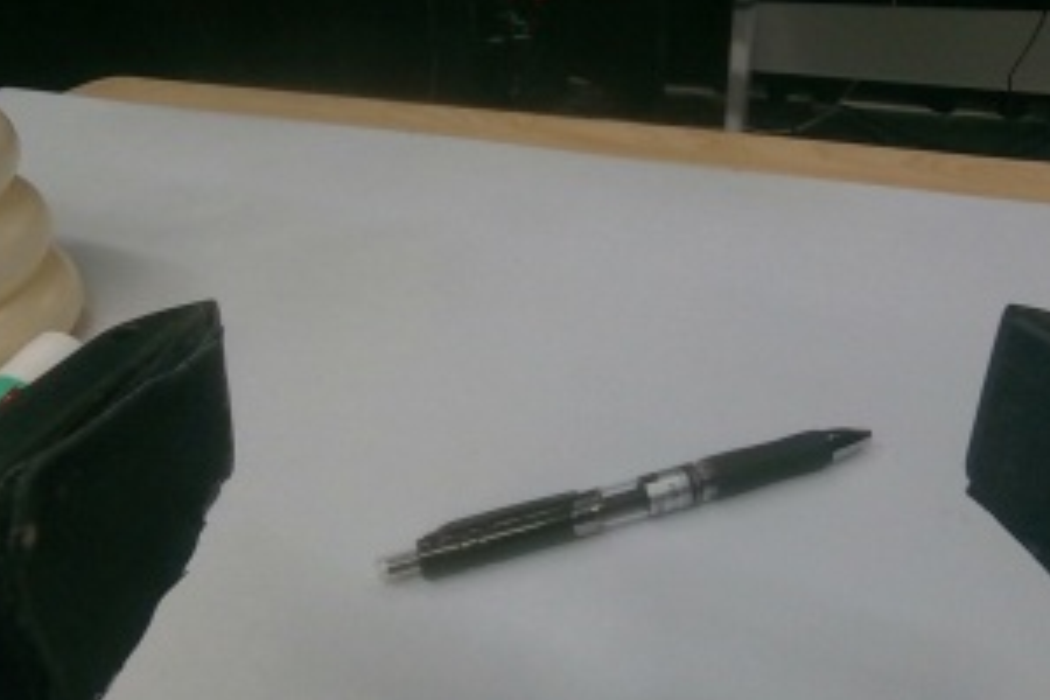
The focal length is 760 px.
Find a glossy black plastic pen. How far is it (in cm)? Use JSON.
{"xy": [631, 505], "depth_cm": 21.4}
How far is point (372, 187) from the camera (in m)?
0.415
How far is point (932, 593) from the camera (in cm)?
19.2
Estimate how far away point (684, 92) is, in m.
1.895
